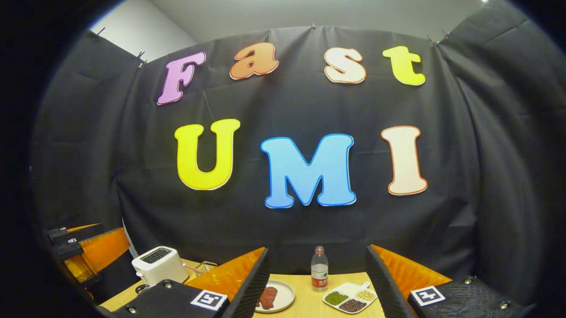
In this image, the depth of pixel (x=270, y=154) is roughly 29.2 in.
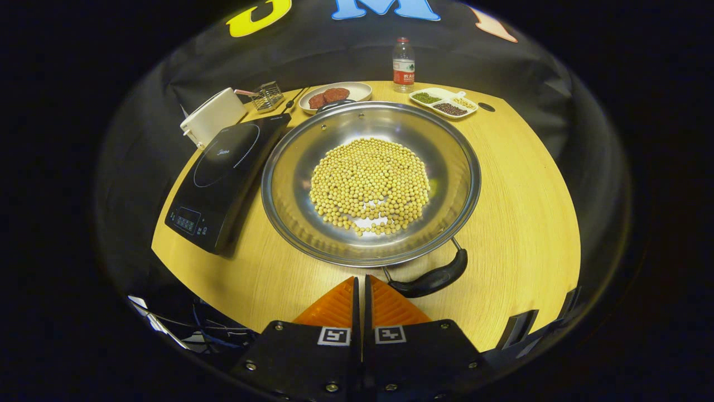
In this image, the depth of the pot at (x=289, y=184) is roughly 9.0 in.
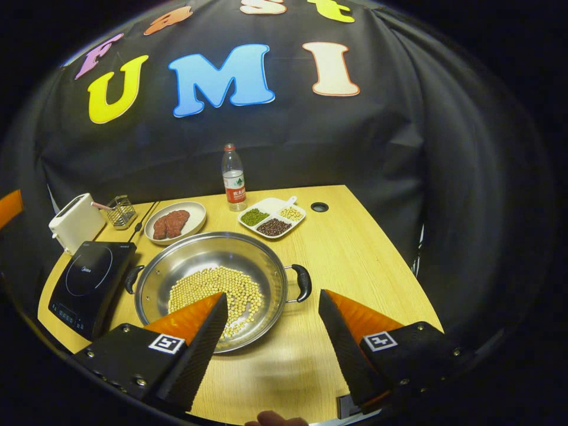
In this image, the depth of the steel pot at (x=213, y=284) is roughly 13.2 in.
